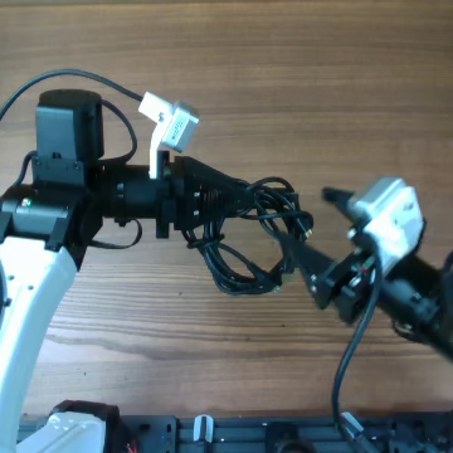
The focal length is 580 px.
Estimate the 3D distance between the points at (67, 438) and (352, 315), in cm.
32.7
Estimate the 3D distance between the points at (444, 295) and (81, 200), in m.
0.320
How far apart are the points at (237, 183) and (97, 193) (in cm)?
14.8
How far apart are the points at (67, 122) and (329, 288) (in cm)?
27.6
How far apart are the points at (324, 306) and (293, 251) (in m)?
0.058
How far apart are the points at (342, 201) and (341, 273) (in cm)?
10.0
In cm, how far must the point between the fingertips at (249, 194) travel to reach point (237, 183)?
1.9
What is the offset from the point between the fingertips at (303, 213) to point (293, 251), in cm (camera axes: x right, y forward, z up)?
-1.1, -1.6, -3.5
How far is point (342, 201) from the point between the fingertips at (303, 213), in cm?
4.1
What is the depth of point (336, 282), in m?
0.485
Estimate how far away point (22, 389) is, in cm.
45.3
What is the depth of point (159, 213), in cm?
56.2
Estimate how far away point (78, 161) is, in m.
0.534
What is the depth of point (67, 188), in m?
0.547
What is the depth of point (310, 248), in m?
0.503
